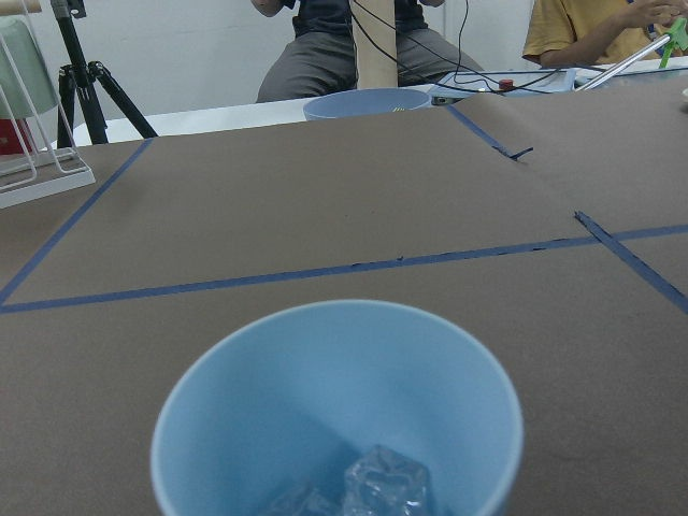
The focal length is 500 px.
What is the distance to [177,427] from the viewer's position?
0.143 m

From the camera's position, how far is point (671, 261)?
29.8 centimetres

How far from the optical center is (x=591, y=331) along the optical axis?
25.0 centimetres

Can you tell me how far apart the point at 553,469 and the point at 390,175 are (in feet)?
1.065

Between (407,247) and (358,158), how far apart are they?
0.670 feet

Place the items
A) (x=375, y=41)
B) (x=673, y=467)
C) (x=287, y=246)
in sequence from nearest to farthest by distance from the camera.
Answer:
(x=673, y=467) → (x=287, y=246) → (x=375, y=41)

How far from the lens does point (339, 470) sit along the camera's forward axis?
0.185 m

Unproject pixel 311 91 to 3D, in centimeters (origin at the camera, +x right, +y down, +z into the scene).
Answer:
(-9.2, -46.5, 137.6)

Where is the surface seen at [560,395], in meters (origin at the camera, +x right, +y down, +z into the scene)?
(0.093, 0.058, 0.216)

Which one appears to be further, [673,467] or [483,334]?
[483,334]

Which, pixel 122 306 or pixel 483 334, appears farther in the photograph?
pixel 122 306

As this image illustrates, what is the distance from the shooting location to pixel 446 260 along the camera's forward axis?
32.4 centimetres

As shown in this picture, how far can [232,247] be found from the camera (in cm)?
36.7

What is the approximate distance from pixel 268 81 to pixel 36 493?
132.3 cm

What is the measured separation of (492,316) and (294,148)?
36.5 cm

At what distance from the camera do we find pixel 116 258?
369 mm

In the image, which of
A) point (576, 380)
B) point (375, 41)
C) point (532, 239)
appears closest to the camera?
point (576, 380)

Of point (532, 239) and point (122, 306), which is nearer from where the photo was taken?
point (122, 306)

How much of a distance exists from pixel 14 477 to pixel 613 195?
1.353 feet

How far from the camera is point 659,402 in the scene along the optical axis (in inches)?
8.15

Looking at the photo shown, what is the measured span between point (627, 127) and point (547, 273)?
12.73 inches

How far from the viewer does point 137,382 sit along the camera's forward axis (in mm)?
249

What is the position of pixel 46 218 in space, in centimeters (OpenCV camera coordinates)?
(-27.0, -3.8, 45.2)
